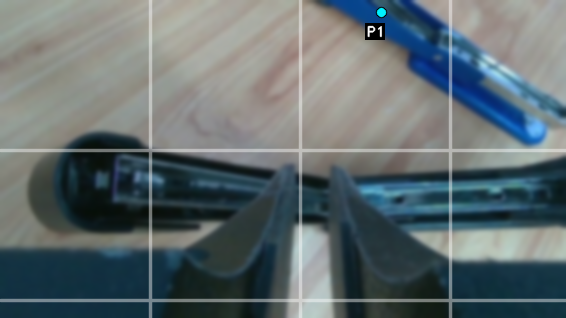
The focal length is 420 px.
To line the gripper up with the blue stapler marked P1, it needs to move 1.7 inches to the right.
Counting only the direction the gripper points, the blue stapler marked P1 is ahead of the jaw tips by 5.4 inches.
